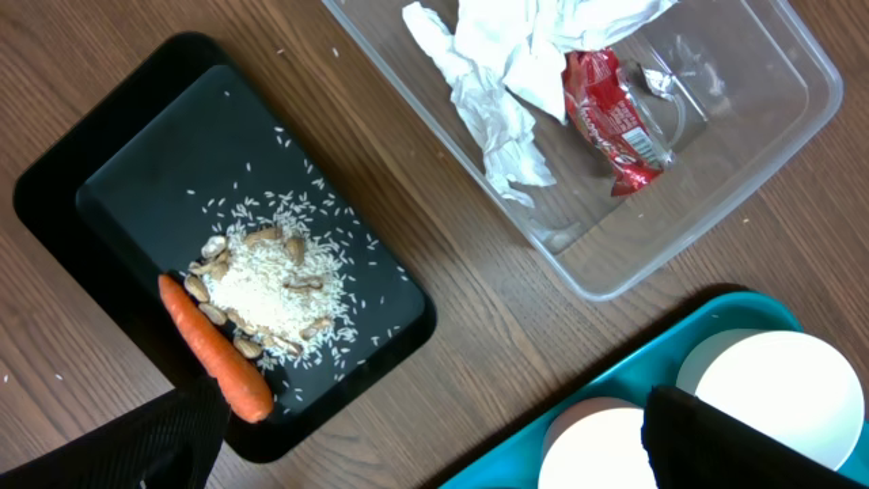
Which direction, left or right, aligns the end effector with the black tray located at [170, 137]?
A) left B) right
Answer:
A
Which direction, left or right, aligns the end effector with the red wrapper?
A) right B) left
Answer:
A
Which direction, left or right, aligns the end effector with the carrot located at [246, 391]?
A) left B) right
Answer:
A
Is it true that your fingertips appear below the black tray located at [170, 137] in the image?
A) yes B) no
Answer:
A
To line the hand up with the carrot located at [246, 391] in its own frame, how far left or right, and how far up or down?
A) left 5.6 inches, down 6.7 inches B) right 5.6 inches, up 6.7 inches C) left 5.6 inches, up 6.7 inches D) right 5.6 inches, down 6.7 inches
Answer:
A
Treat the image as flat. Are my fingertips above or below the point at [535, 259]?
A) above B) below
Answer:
B
